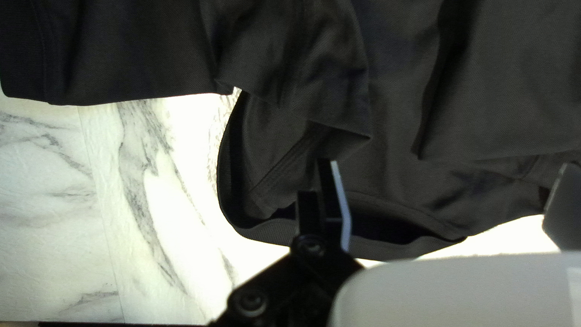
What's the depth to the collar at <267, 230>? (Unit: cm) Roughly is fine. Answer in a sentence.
The collar at <267, 230> sits 28 cm from the camera.
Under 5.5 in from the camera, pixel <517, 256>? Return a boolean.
True
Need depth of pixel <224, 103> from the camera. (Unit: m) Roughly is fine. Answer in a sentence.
From where the picture was taken, pixel <224, 103> is about 0.26 m away.
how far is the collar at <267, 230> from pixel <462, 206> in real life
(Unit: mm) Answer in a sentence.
The collar at <267, 230> lies at a distance from pixel <462, 206> of about 143 mm.
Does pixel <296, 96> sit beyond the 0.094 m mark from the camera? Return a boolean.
True
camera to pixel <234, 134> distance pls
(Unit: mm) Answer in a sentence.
Pixel <234, 134> appears at a camera distance of 249 mm.
